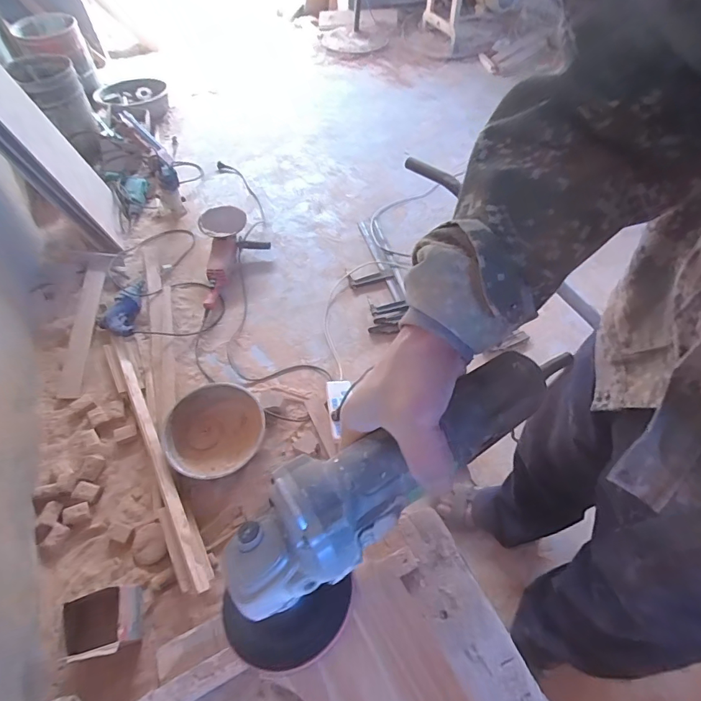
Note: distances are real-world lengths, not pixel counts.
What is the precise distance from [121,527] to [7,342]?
700 millimetres

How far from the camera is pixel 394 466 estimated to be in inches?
10.87

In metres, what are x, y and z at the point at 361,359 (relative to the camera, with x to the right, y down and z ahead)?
(0.037, 0.029, 1.353)

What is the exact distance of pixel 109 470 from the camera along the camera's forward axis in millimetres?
1142

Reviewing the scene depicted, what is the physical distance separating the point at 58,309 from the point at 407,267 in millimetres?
1202

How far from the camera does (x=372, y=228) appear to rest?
1.71m

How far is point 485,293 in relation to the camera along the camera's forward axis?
276 mm

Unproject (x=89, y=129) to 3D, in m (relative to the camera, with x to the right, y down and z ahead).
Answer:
(-1.077, -0.913, 1.746)

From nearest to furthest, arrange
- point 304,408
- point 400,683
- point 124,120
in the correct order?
point 400,683
point 304,408
point 124,120

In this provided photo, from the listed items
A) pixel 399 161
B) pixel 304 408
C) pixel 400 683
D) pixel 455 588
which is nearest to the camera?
pixel 400 683

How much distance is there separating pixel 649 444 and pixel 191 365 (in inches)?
48.38

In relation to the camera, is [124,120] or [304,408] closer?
[304,408]

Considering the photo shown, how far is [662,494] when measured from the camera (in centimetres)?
44.8

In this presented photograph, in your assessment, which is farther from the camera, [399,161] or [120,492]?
[399,161]

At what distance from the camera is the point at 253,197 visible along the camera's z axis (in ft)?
6.07

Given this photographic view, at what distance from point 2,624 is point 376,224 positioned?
1623mm

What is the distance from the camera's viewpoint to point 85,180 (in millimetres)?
1595

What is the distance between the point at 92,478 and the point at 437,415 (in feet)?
3.84

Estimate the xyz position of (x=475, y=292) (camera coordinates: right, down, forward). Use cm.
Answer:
(8.5, -4.0, 28.8)

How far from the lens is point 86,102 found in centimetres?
175.6

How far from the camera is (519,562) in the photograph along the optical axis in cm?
109.5

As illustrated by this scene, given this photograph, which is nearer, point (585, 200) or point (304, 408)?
point (585, 200)

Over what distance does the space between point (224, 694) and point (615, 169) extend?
1.650 ft
